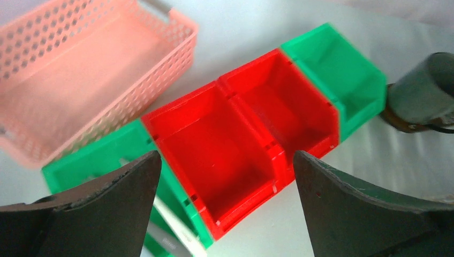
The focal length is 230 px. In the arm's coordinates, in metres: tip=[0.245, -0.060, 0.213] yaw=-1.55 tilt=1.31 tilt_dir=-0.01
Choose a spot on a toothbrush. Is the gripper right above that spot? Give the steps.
Toothbrush: at (188, 238)
Spot straight below the gripper: (210, 201)
Error right in the image ≈ -0.026 m
Error up in the image ≈ -0.048 m
Image right, in the arm's axes = (cos(yaw), sin(yaw)) = (cos(-1.55), sin(-1.55)) = (0.021, -1.000)
Image up, in the arm's axes = (-sin(yaw), cos(yaw)) = (1.000, 0.021)
Move = error right × image right + error up × image up = -0.026 × (0.021, -1.000) + (-0.048) × (1.000, 0.021) = (-0.049, 0.025) m
Goal = tip + move = (0.245, -0.060) + (-0.049, 0.025) = (0.196, -0.035) m
Length of the move = √((-0.049)² + 0.025²) = 0.055 m
Lined up (within 0.02 m)? 0.055 ≥ 0.02, so no
